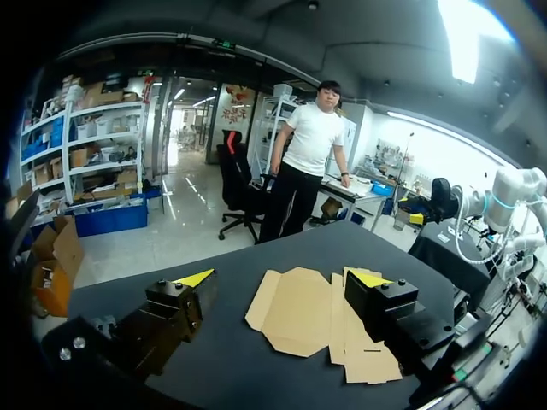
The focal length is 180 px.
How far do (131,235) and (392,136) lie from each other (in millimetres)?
5587

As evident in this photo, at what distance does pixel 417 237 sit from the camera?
0.995m

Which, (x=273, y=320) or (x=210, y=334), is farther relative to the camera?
(x=273, y=320)

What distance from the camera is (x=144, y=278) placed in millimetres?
326

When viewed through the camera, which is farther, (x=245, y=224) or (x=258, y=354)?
(x=245, y=224)

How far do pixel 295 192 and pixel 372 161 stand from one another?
12.417ft

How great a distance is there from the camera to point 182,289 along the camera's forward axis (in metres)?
0.068

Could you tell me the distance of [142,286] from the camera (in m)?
0.304

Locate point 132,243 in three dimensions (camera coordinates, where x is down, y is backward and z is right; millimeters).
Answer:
(316, -1317, -1469)

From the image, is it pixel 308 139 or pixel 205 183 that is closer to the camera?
pixel 308 139

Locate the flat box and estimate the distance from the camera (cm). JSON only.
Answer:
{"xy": [299, 317], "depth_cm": 34.6}

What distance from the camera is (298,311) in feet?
1.186

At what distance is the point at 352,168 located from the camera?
14.153 ft

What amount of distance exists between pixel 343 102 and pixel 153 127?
449.7 centimetres

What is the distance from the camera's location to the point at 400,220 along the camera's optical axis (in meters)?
2.939

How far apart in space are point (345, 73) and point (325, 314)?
4.575 metres

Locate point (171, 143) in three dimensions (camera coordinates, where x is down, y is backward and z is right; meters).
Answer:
(-1.657, -3.567, -2.670)

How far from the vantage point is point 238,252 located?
52.3 centimetres
